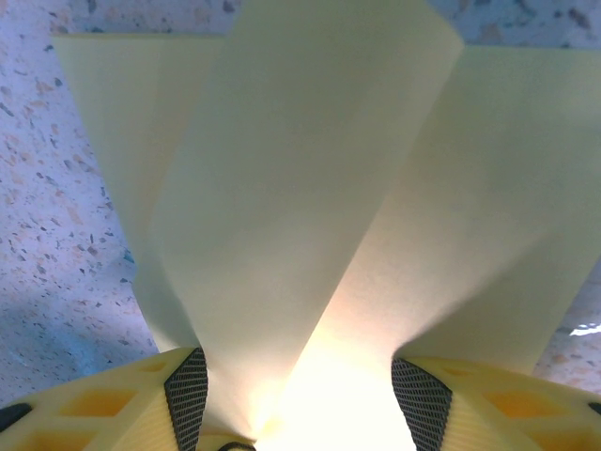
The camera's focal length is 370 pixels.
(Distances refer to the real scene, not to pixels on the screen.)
How long would a straight line from the spot at pixel [139, 271] to the spot at pixel [502, 235] be? 0.087 m
How much distance separates the camera from the spot at pixel [139, 271]? 0.099 m
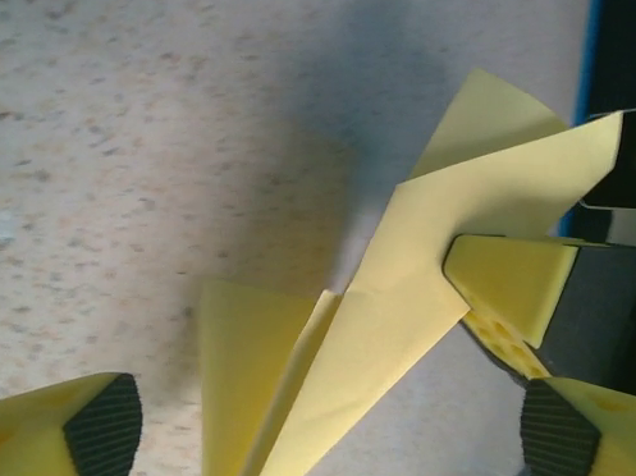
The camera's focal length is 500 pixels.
How long would a straight line from the spot at pixel [323, 440] to the spot at pixel [275, 97] be? 0.135 m
How much distance separates the camera from the spot at pixel [275, 97]? 0.210 m
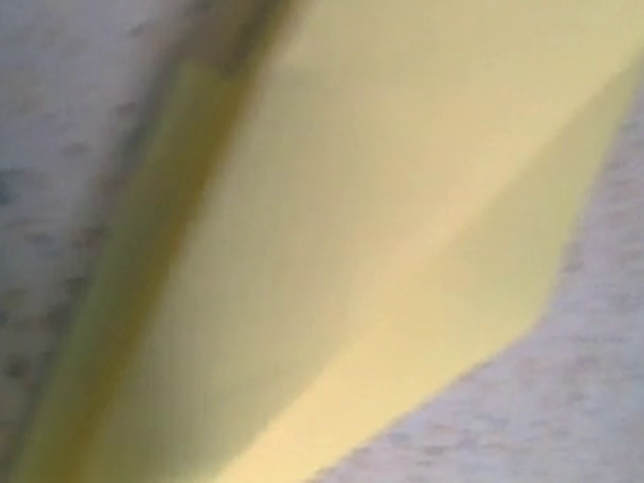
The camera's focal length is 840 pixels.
How long would a straight line from the spot at pixel [232, 343] to the spot at pixel [204, 469] be? 0.019 m
How much distance separates the camera from the spot at pixel [101, 424]? 0.103 m
